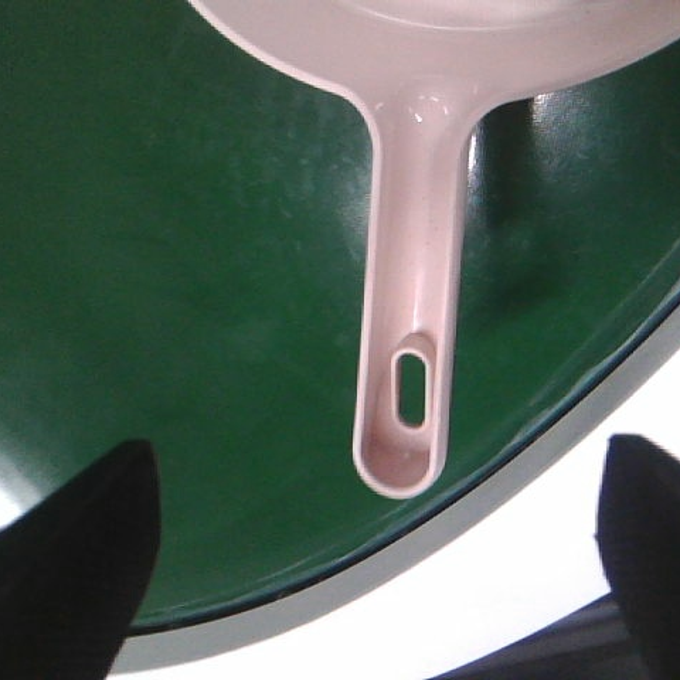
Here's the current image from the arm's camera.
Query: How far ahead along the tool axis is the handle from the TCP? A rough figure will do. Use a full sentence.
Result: The forward distance from the fingertips along the gripper's pointing direction to the handle is 122 millimeters.
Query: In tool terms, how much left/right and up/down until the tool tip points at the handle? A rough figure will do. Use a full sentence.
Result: Lining up the fingers on the handle means moving them 13 millimeters right and 44 millimeters up.
